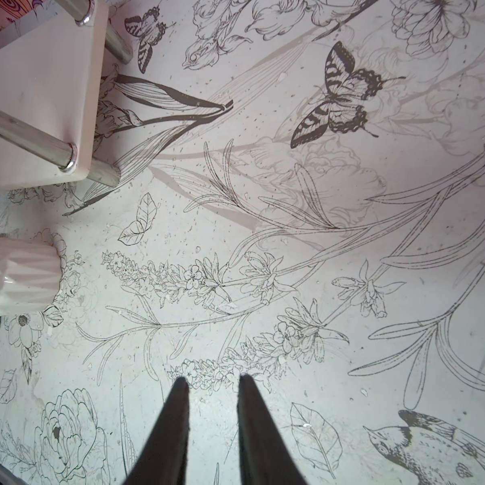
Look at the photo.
Prompt: What direction, left or right, puts the gripper in line with the white pot at pixel [26, 275]?
Response: left

Prompt: Going 50 cm along the direction the fingers point: short of the white pot at pixel [26, 275] still?
Response: nope

